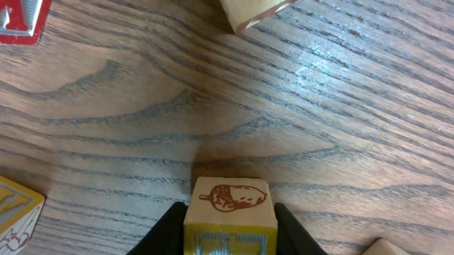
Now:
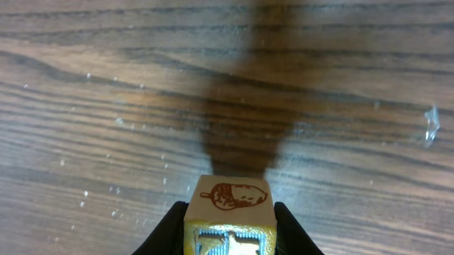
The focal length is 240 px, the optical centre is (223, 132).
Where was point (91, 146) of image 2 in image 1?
out of view
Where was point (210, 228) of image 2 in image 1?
moved
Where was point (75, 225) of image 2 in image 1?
out of view
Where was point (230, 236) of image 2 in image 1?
moved
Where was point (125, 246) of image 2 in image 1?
out of view
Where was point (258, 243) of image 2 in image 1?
moved
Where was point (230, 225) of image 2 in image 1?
moved
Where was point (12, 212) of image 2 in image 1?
out of view
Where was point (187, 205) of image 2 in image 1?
on the gripper
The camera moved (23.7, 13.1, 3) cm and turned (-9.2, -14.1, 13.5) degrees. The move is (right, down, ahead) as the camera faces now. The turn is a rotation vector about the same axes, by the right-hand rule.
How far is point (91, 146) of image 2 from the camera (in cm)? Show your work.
In image 1: out of view, so can't triangulate
Depth by eye: about 12.2 cm
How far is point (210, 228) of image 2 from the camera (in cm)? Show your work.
In image 1: it moved, so can't triangulate
Depth by eye: about 7.3 cm
